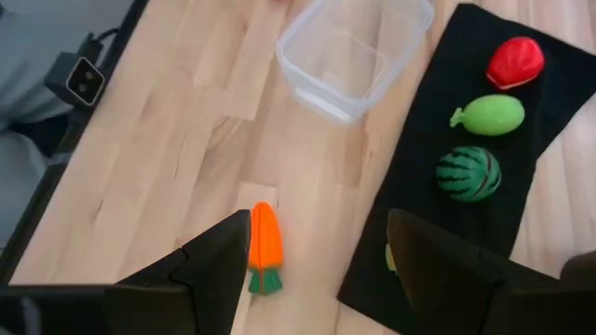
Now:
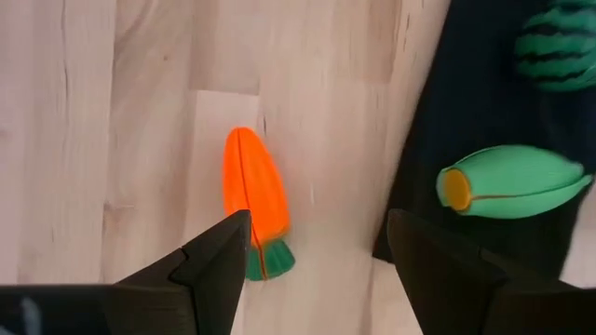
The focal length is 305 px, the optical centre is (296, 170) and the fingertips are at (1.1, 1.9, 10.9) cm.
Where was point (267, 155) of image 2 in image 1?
[276, 221]
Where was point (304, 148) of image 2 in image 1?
[299, 221]
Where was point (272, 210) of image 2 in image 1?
[272, 251]
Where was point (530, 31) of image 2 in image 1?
[439, 164]
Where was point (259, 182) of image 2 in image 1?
[267, 233]
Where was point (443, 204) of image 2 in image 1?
[389, 267]
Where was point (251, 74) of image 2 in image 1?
[275, 176]
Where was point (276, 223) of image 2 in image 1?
[273, 259]
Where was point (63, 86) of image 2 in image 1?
[174, 173]
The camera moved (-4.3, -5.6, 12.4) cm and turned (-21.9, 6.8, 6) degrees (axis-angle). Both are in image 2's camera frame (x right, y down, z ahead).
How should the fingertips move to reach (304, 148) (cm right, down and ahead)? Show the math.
Match in image 1: (299, 221)
Lens distortion: small
With the camera's turn undone = (299, 221) rotated by (21.9, -6.8, -6) degrees = (261, 104)
Parallax in y = 104 − 148 = -44 px
Pixels from centre = 104 − 170 = -66 px
Depth = (focal length × move down − pixels from centre × move ahead) / parallax = (305 × (-5.6) − (-66) × 12.4) / (-44) = (-1708 − (-818.4)) / (-44) = -889.6 / (-44) = 20.2 cm
Right of the camera = (x − centre x) × depth / focal length = (304 − 296) × 20.2 / 305 = 0.5 cm
Down from the camera = (y − centre y) × depth / focal length = (148 − 170) × 20.2 / 305 = -1.5 cm
From the fingertips = (right, down, depth) − fingertips = (0.5, -1.5, 20.2) − (1.1, 1.9, 10.9) = (-0.6, -3.4, 9.3) cm
Would closing now pinch that exact spot? no
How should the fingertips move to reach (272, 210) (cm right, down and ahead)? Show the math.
Match in image 1: (272, 251)
Lens distortion: small
With the camera's turn undone = (272, 251) rotated by (21.9, -6.8, -6) degrees = (238, 137)
Parallax in y = 137 − 210 = -73 px
Pixels from centre = 137 − 170 = -33 px
Depth = (focal length × move down − pixels from centre × move ahead) / parallax = (305 × (-5.6) − (-33) × 12.4) / (-73) = (-1708 − (-409.2)) / (-73) = -1298.8 / (-73) = 17.8 cm
Right of the camera = (x − centre x) × depth / focal length = (272 − 296) × 17.8 / 305 = -1.4 cm
Down from the camera = (y − centre y) × depth / focal length = (210 − 170) × 17.8 / 305 = 2.3 cm
From the fingertips = (right, down, depth) − fingertips = (-1.4, 2.3, 17.8) − (1.1, 1.9, 10.9) = (-2.5, 0.4, 6.9) cm
Would closing now pinch that exact spot? no
